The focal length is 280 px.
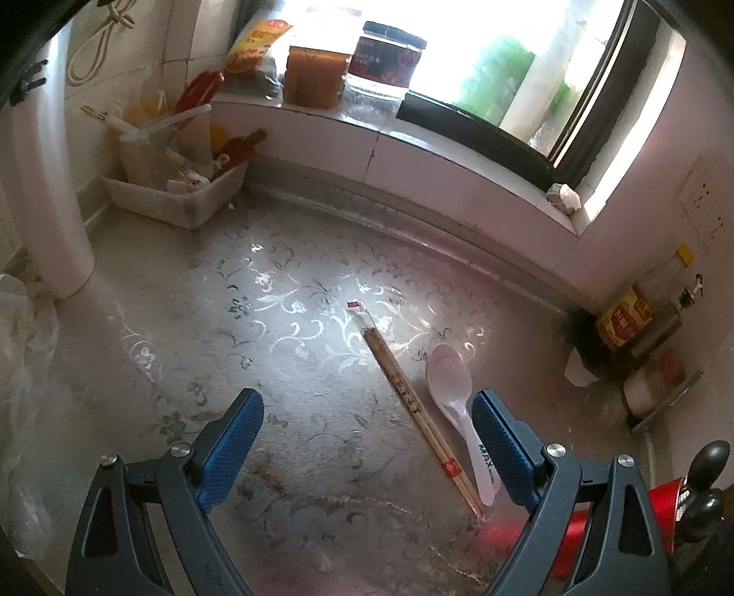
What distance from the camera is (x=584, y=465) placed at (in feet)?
0.186

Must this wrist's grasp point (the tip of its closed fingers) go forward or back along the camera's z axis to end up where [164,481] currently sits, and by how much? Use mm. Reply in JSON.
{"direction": "back", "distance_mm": 78}

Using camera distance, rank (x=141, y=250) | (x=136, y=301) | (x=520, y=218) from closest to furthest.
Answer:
(x=136, y=301) → (x=141, y=250) → (x=520, y=218)

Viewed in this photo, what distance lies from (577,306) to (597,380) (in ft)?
0.415

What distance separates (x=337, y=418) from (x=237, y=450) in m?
0.128

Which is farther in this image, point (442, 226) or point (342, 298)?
point (442, 226)

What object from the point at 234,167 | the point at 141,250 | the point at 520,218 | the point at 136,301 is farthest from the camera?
the point at 520,218

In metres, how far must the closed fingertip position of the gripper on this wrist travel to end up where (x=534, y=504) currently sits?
0.091

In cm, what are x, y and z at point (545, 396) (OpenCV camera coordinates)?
(21.2, 9.6, 27.5)

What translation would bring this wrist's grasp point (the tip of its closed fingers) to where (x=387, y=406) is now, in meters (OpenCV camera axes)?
(0.018, 0.040, 0.093)

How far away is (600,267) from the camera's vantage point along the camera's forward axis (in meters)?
0.316

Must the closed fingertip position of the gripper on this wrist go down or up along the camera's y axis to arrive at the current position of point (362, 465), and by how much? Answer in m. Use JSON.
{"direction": "down", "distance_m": 0.076}

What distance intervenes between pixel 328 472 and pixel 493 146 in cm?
45.1

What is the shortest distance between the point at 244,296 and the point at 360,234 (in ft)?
0.548

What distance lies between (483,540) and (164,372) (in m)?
0.295

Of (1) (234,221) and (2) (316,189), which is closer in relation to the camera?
(1) (234,221)

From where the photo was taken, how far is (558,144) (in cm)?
30.9

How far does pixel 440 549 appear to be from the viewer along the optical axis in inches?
6.16

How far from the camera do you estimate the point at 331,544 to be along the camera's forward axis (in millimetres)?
145

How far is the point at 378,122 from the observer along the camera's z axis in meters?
0.298

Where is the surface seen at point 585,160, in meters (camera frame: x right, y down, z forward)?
(0.333, -0.233, 0.281)

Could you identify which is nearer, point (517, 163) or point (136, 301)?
point (136, 301)

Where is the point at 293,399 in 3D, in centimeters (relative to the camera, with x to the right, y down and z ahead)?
(-5.5, 6.4, 20.5)

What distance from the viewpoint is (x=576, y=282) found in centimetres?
34.9

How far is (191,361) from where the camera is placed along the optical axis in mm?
195

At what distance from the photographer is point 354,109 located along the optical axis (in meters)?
0.289

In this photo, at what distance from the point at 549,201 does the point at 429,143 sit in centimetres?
19.5
